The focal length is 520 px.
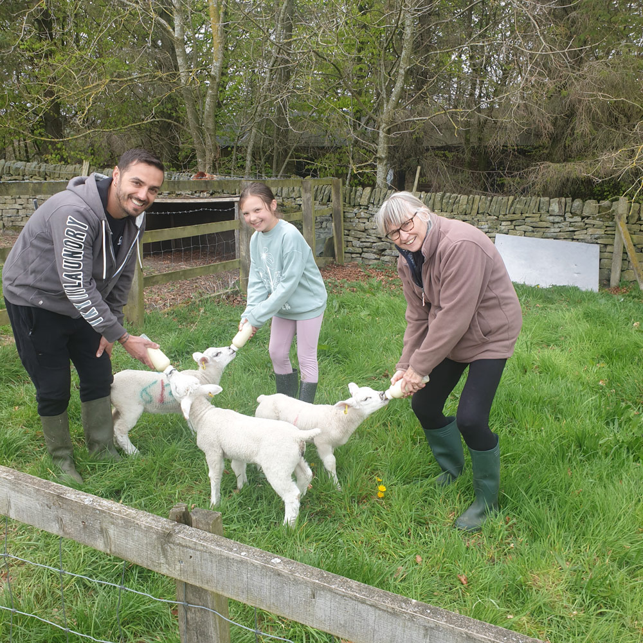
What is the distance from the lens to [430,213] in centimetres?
291

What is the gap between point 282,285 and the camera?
391 cm

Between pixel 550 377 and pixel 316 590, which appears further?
pixel 550 377

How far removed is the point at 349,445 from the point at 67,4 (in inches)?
577

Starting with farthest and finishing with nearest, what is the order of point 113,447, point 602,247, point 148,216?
point 148,216 → point 602,247 → point 113,447

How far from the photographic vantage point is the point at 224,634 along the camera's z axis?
1.76 metres

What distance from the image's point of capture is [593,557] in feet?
9.55

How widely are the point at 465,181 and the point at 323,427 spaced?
1191 cm

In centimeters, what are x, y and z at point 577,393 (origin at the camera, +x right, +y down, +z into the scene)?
(229, 64, 471)

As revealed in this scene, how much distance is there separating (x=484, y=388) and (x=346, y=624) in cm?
183

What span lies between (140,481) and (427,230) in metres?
2.50

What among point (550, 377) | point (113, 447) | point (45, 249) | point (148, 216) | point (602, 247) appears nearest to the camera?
point (45, 249)

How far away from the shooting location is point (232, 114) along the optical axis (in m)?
15.1

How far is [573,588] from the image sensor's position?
2.77 metres

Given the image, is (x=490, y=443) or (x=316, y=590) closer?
(x=316, y=590)

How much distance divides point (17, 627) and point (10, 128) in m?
16.8

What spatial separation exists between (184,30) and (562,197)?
9.49m

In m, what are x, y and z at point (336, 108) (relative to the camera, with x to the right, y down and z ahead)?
(0.36, -5.11, 12.57)

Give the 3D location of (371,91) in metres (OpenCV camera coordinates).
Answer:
(1.26, -5.80, 13.25)

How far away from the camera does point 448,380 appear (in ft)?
10.8

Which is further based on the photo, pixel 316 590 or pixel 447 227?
pixel 447 227

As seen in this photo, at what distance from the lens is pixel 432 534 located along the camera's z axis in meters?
3.14

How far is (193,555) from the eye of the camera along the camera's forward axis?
1.62 meters
